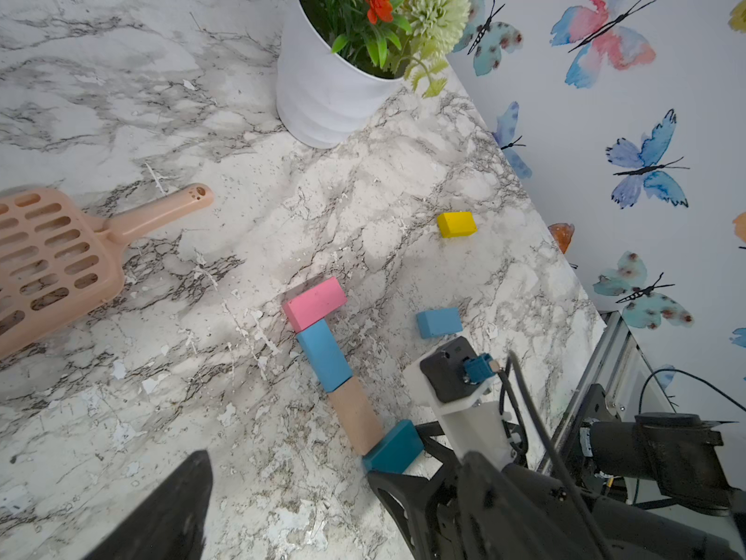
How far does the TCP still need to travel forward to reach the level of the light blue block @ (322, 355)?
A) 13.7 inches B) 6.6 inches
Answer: B
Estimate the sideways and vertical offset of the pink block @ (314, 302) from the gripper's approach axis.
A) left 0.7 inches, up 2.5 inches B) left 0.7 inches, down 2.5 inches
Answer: B
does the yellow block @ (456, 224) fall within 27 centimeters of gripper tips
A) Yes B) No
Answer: B
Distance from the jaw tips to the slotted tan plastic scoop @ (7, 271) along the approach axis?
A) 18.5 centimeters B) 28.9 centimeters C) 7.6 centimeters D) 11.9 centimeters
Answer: D
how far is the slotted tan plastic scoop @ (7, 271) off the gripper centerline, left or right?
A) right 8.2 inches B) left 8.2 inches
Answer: B
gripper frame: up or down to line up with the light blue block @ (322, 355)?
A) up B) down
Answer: B
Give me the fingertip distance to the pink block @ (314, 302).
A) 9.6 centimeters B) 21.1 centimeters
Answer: B
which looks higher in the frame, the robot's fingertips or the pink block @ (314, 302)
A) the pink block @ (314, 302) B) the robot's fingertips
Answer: A
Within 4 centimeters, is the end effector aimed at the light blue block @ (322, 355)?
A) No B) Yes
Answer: A
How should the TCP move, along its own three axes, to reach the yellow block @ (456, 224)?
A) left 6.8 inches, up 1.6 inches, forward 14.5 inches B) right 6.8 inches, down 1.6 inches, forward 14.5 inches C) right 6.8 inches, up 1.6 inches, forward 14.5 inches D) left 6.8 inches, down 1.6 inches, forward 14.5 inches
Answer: B
